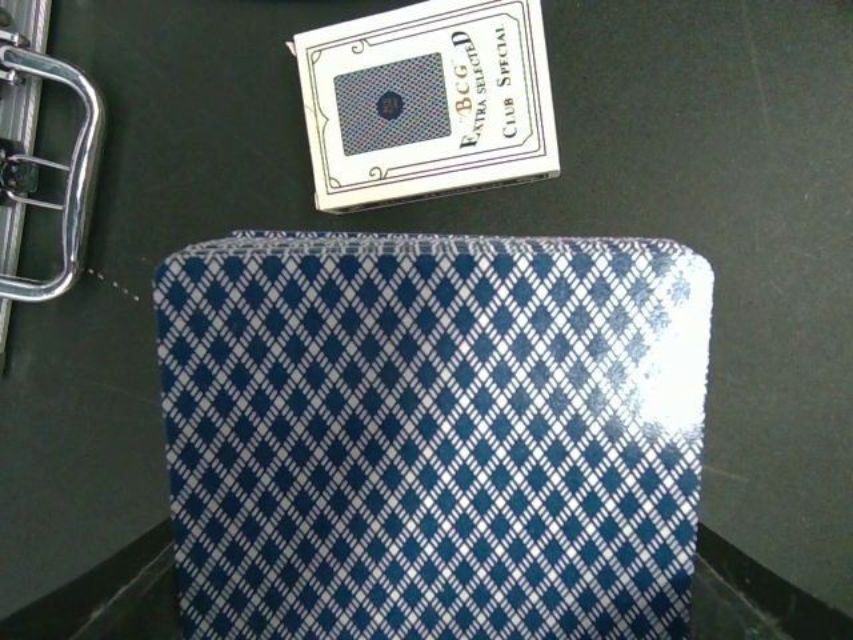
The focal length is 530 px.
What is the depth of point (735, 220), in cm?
18.3
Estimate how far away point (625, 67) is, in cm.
18.4
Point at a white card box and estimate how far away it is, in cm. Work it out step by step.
Location: (427, 104)
Endpoints: (305, 118), (549, 83)
Size in pixels = √((549 - 305)² + (118 - 83)²) = 246 px
Actual size ≈ 8.8 cm
Distance = focal length × actual size / size in pixels = 530 × 8.8 / 246 = 19.0 cm
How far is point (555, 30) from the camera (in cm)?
18.8
